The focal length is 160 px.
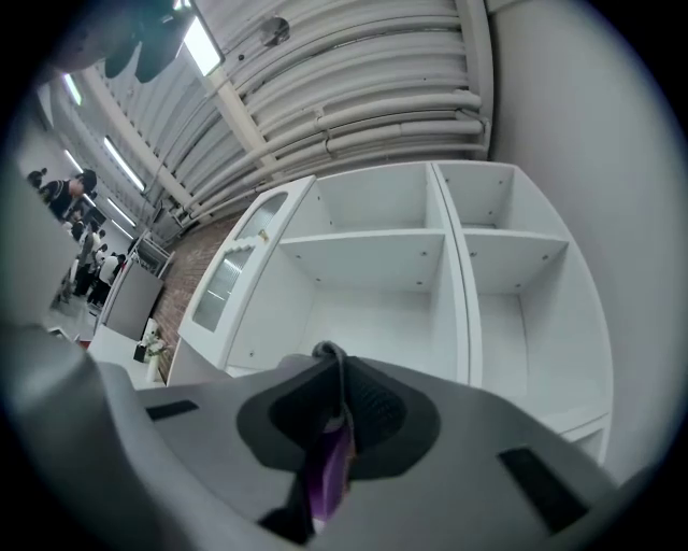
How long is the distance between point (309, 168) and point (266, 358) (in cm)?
138.4

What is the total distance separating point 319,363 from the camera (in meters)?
0.097

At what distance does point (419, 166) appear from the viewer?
43.5cm

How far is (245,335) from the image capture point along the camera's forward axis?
0.311 m

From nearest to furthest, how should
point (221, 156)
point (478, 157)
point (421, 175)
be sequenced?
point (421, 175) < point (478, 157) < point (221, 156)

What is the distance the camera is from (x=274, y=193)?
0.593 meters

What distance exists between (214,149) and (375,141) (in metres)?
1.924

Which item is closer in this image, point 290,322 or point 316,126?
point 290,322

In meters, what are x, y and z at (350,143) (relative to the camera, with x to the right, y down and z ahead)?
(0.038, -0.882, 0.917)

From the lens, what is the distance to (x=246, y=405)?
47mm

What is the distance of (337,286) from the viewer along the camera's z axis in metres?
0.552

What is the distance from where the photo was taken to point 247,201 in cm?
159.2

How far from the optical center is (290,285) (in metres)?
0.457

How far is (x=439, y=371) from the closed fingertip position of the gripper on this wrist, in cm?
26.3

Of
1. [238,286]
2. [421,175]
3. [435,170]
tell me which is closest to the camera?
[238,286]

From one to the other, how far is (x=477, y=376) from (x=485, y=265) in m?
0.260

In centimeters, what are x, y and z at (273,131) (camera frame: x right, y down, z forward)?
(-68.5, -136.8, 117.7)

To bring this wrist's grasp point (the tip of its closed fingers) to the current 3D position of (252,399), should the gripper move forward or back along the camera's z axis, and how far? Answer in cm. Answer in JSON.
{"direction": "back", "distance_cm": 5.6}

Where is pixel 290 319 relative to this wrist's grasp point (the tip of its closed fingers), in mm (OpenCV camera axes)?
(-154, 78, 350)

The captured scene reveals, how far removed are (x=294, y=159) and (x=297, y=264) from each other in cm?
109.9

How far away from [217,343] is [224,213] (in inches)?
92.23

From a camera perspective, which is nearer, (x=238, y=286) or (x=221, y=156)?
(x=238, y=286)

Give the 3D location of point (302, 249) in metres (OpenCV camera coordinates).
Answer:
(-0.108, -0.065, 0.401)

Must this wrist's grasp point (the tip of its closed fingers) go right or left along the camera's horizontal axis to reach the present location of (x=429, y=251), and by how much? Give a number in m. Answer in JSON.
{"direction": "right", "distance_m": 0.181}

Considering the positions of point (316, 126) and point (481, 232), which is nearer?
point (481, 232)

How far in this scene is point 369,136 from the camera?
2.791 ft

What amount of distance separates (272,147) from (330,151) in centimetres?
47.0
